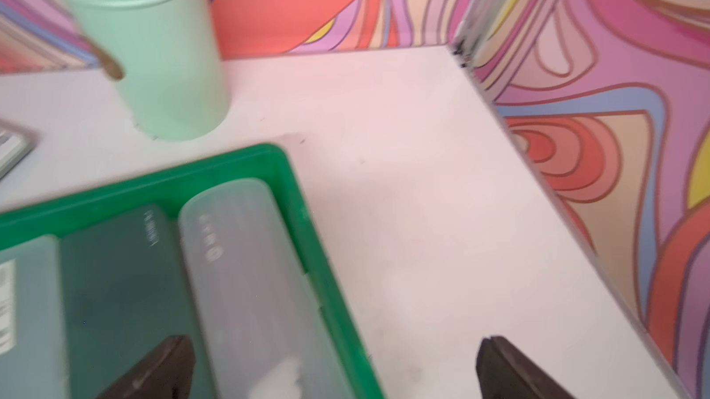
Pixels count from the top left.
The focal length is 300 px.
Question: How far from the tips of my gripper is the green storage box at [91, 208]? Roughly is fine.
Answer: Distance from the claw tips to the green storage box at [91, 208] is estimated at 25 centimeters.

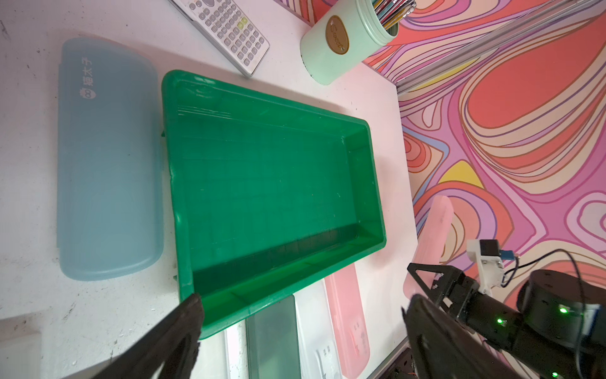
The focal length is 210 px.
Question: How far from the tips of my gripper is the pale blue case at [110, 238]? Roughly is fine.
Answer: Distance from the claw tips to the pale blue case at [110, 238] is estimated at 20 centimeters.

